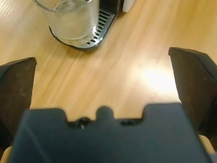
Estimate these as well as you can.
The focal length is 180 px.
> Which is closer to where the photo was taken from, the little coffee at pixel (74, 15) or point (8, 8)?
The little coffee at pixel (74, 15)
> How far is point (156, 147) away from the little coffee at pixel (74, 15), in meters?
0.163 meters
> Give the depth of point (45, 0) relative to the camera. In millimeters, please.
209 millimeters
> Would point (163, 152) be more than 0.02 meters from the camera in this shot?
Yes
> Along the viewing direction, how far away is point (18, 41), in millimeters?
265 millimeters
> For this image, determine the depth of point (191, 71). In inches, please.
3.8 inches
